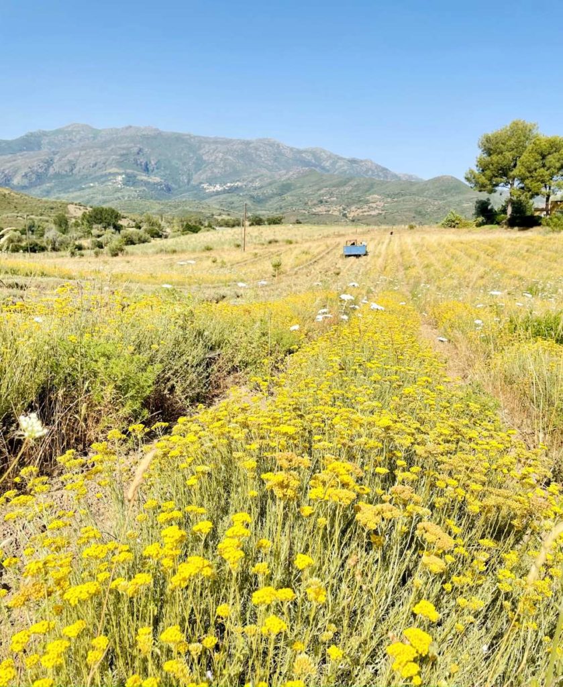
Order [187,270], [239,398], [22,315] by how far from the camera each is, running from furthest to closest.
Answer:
1. [187,270]
2. [22,315]
3. [239,398]

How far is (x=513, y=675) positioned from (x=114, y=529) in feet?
7.40

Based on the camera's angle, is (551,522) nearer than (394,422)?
Yes

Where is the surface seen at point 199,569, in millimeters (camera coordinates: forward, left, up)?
(1534, 326, -898)

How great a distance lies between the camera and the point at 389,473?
3172mm

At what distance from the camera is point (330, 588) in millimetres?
1915

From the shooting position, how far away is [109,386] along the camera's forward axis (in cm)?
410

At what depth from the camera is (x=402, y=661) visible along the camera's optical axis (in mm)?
1250

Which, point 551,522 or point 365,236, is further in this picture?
point 365,236

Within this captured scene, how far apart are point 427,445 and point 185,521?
1824 millimetres

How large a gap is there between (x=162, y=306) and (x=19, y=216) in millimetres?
2355

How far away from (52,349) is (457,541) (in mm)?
4342

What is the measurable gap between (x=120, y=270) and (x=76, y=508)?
22945 millimetres

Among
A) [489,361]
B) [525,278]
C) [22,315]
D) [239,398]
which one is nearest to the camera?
[239,398]

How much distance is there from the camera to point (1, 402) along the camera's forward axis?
3551 mm

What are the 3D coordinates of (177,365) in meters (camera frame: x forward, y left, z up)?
(5.24, 1.41, -0.30)

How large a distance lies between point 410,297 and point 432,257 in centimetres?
1148

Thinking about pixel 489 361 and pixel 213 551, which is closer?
pixel 213 551

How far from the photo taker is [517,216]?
125ft

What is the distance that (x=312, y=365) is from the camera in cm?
554

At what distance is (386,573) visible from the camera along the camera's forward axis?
2.10 m

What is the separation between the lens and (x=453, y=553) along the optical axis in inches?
90.9

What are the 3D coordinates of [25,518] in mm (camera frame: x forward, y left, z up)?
(2277, 1514, -1032)
